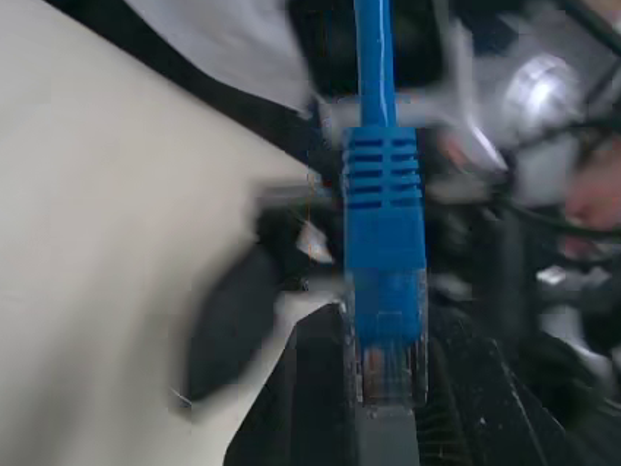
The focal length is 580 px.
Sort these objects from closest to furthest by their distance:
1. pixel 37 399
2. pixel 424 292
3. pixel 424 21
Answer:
pixel 424 292
pixel 424 21
pixel 37 399

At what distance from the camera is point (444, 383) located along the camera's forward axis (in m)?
0.074

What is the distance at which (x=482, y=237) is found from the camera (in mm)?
195

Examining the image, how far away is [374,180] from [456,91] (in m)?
0.104

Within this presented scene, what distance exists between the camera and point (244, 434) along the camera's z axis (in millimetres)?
67

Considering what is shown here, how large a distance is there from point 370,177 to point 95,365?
0.848 ft

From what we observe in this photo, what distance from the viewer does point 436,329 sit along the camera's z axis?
0.086m

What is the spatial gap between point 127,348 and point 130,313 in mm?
28

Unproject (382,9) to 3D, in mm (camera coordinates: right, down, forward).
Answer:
(11, -35, 93)

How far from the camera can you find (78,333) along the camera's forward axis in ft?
1.028

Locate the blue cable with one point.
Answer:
(383, 268)

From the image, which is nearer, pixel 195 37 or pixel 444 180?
pixel 444 180

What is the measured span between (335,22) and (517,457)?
13.6cm

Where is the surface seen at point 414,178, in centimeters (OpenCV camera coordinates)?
(1.6, -0.8, 8.9)

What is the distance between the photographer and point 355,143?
0.089 metres

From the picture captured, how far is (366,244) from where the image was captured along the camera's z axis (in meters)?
0.085

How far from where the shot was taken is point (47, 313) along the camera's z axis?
1.024 ft

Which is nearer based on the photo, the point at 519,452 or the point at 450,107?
the point at 519,452
